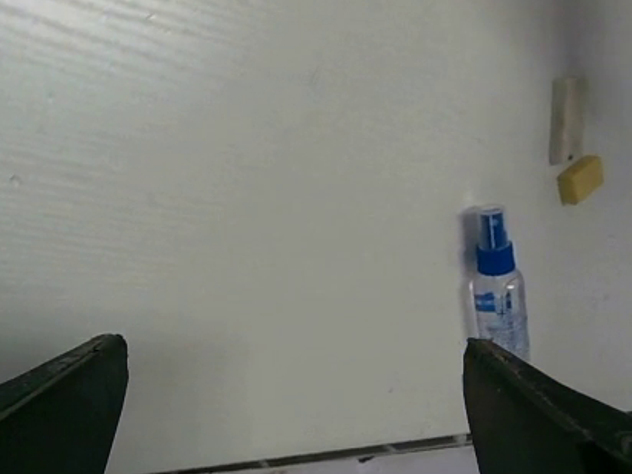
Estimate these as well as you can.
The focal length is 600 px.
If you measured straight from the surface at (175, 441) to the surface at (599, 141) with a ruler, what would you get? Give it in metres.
Approximately 0.35 metres.
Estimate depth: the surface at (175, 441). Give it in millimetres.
Roughly 290 millimetres.
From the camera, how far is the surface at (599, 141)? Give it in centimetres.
I'd say 44 centimetres.
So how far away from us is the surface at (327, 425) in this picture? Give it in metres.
0.34 metres or so.
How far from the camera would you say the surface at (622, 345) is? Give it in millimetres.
About 519 millimetres from the camera.
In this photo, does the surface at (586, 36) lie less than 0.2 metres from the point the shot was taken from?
nope
